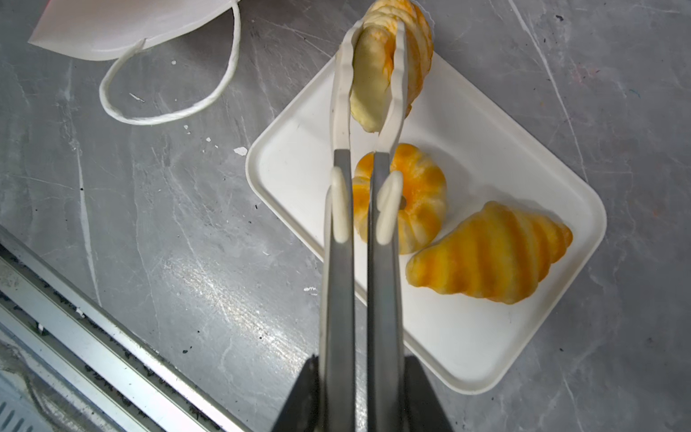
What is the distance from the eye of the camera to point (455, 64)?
0.31 meters

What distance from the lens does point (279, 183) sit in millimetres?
304

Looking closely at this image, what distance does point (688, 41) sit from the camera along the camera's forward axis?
0.30m

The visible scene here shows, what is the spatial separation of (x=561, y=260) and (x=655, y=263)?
0.10 metres

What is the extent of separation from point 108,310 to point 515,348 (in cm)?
38.4

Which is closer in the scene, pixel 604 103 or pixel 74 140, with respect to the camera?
pixel 604 103

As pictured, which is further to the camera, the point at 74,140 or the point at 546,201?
the point at 74,140

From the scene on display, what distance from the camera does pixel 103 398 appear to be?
0.29 m

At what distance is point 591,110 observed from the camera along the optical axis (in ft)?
0.98

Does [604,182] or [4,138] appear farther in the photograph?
[4,138]

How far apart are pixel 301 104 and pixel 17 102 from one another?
0.30 metres

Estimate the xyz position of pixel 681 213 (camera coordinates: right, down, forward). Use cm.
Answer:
(33.7, -0.3, 28.4)

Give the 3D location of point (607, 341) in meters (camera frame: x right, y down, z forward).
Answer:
(0.247, 0.110, 0.277)

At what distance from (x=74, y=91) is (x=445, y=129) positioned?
1.288ft

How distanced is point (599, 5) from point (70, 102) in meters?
0.58

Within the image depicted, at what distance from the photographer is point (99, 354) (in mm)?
298

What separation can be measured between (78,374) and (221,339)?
13.3cm

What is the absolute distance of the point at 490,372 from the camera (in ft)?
0.91

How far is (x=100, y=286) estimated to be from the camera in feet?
1.00

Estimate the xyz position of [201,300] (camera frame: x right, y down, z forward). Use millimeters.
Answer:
(-137, 75, 299)

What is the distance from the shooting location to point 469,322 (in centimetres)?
28.2
